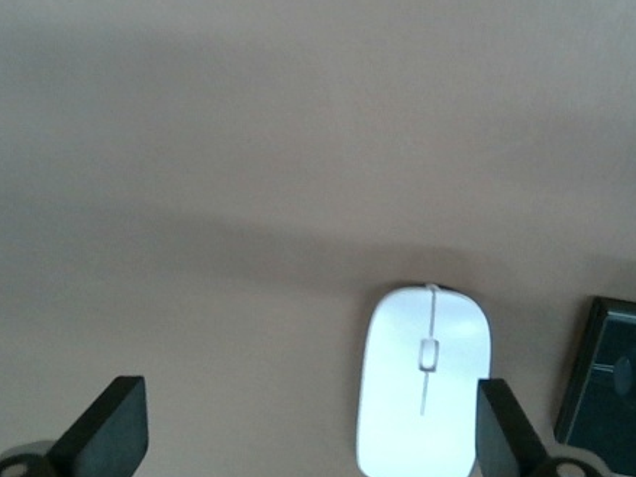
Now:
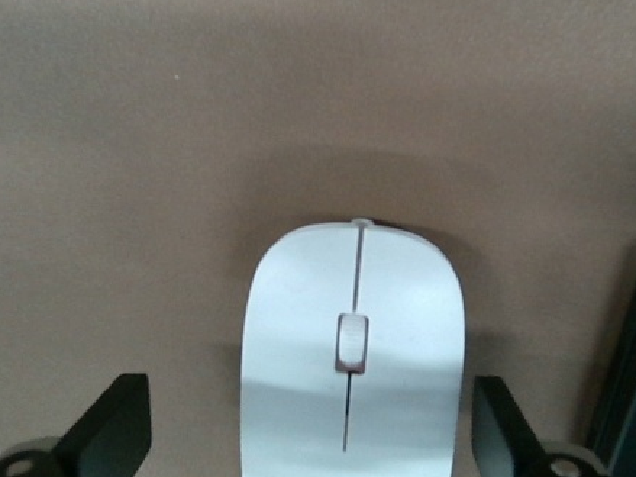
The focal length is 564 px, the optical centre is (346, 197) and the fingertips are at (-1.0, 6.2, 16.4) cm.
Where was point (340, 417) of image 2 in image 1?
[420, 396]
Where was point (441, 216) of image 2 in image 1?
[475, 283]
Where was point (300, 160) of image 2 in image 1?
[396, 250]
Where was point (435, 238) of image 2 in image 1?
[474, 297]
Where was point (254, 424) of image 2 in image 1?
[371, 399]
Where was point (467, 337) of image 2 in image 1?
[491, 353]
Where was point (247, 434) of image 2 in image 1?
[364, 403]
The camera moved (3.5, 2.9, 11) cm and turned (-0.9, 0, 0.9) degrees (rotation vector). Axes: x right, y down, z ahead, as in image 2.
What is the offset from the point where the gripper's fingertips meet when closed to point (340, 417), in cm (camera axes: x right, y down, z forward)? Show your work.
Same point in image 1: (420, 396)
Lens distortion: small
Corrected for the turn = (420, 396) rotated by (0.9, 0, -0.9) degrees = (423, 385)
Shift in x = 423 − 340 = 83 px
Pixels from centre = 423 − 346 = 77 px
Depth = (focal length × move right − pixels from centre × move ahead) ÷ shift = (564 × 3.5 − 77 × 11) ÷ 83 = (1974 − 847) ÷ 83 = 1127 ÷ 83 = 13.6 cm
Right of the camera = (x − centre x) × depth ÷ focal length = (340 − 346) × 13.6 ÷ 564 = -0.1 cm
Down from the camera = (y − centre y) × depth ÷ focal length = (417 − 197) × 13.6 ÷ 564 = 5.3 cm
Offset = (right, down, depth) − fingertips = (-0.1, 5.3, 13.6) − (-1.0, 6.2, 16.4) = (0.9, -0.9, -2.8) cm
Would the fingertips close on that exact spot? maybe
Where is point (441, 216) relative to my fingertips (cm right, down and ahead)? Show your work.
Same point in image 1: (475, 283)
Lens distortion: small
Corrected for the turn = (475, 283) rotated by (0.9, 0, -0.9) degrees = (476, 272)
Shift in y = 272 − 216 = 56 px
Pixels from centre = 272 − 197 = 75 px
Depth = (focal length × move down − pixels from centre × move ahead) ÷ shift = (564 × 2.9 − 75 × 11) ÷ 56 = (1635.6 − 825) ÷ 56 = 810.6 ÷ 56 = 14.5 cm
Right of the camera = (x − centre x) × depth ÷ focal length = (441 − 346) × 14.5 ÷ 564 = 2.4 cm
Down from the camera = (y − centre y) × depth ÷ focal length = (216 − 197) × 14.5 ÷ 564 = 0.5 cm
Offset = (right, down, depth) − fingertips = (2.4, 0.5, 14.5) − (-1.0, 6.2, 16.4) = (3.4, -5.7, -1.9) cm
Would the fingertips close on that exact spot? no
